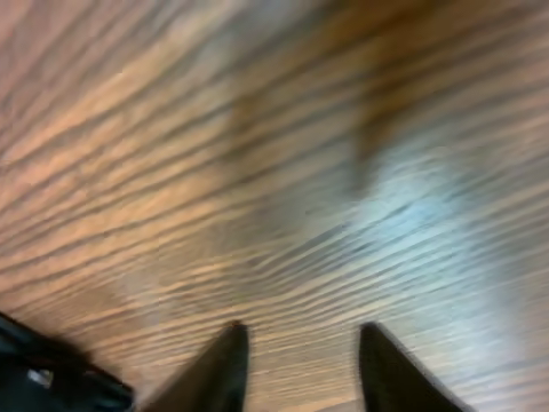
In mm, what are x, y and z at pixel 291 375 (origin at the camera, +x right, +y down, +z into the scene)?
(8, 80, 173)

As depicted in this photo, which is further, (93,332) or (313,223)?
(93,332)

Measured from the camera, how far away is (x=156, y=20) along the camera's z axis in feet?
0.311

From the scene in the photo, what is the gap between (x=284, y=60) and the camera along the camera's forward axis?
0.094 metres

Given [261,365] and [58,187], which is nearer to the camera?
[58,187]

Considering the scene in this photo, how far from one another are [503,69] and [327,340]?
11.7 cm

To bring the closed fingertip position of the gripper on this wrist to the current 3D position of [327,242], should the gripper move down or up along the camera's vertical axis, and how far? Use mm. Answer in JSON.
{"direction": "up", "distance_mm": 22}

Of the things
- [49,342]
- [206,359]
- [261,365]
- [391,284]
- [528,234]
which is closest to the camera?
[206,359]

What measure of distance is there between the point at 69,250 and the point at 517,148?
16.0 centimetres

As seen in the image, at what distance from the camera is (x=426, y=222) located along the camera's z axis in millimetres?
112

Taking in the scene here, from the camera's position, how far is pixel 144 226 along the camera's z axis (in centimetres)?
13.6

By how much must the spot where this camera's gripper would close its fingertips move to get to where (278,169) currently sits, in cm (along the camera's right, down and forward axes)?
(-0.6, -4.5, 1.8)

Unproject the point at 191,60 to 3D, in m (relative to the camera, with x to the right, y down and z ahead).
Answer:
(-0.021, -0.038, 0.099)

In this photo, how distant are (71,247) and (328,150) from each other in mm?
109

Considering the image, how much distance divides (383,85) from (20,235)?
0.147 meters

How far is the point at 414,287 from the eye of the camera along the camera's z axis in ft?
0.421

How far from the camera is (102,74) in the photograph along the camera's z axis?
106 mm

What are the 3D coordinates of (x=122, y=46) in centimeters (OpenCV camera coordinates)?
(-4.0, -4.2, 10.0)

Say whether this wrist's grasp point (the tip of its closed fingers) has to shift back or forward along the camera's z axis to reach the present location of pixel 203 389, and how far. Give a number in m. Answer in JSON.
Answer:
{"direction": "back", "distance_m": 0.034}

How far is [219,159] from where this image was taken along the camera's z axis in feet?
0.375

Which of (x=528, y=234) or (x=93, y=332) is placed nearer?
(x=528, y=234)

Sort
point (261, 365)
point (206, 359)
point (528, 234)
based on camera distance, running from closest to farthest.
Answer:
point (206, 359) → point (528, 234) → point (261, 365)

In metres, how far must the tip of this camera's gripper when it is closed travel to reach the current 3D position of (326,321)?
0.055

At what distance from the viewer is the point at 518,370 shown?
0.143 m

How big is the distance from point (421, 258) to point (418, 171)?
33mm

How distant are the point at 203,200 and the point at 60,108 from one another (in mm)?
50

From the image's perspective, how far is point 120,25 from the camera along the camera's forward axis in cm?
9.7
